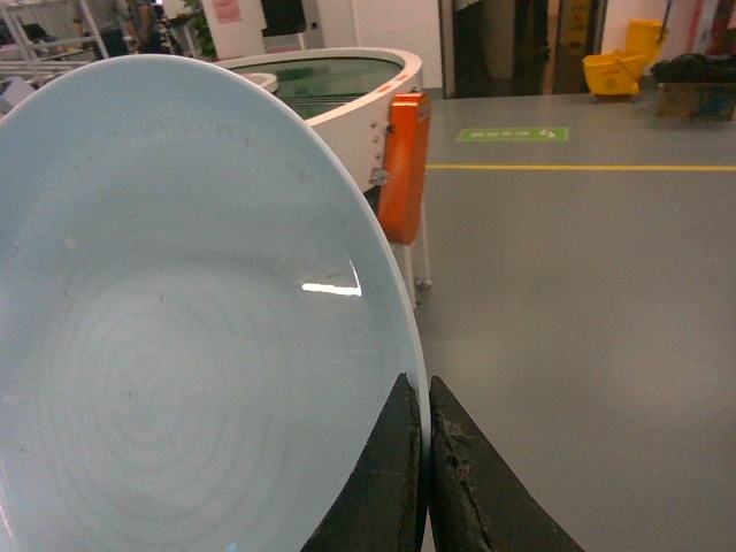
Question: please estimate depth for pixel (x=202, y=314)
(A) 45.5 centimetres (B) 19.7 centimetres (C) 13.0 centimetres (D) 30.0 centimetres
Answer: (C)

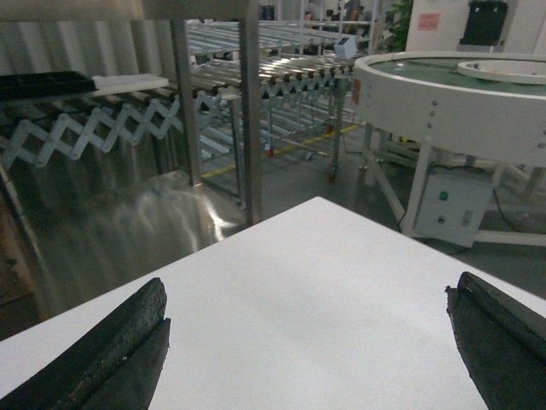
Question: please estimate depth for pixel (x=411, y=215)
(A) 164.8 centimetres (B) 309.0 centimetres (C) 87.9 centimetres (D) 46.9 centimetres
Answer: (A)

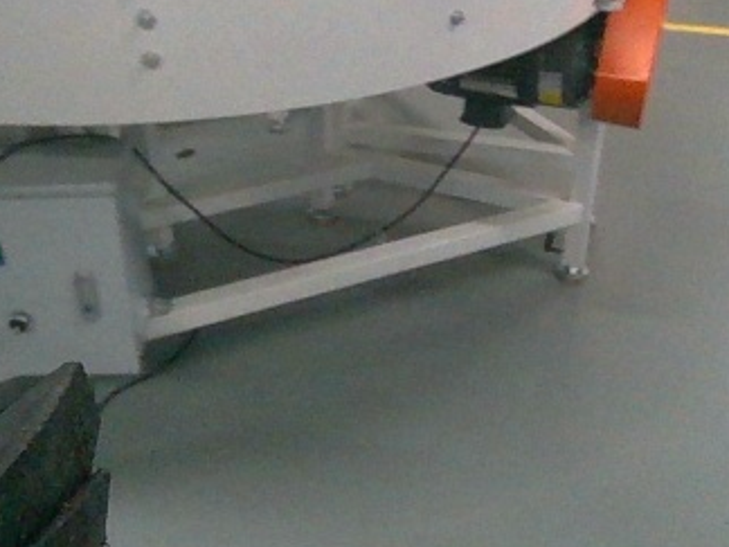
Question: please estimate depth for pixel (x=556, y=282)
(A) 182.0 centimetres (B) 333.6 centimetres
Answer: (A)

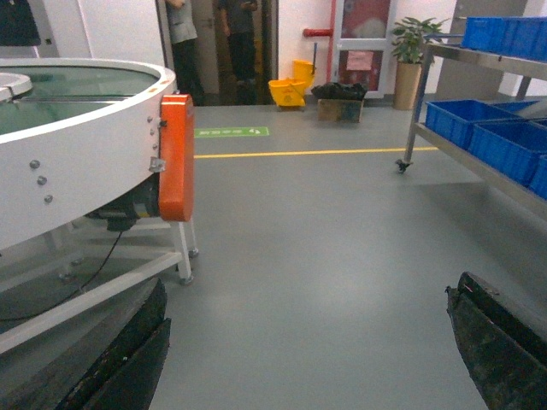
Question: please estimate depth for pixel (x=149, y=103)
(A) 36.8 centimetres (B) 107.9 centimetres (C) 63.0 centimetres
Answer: (B)

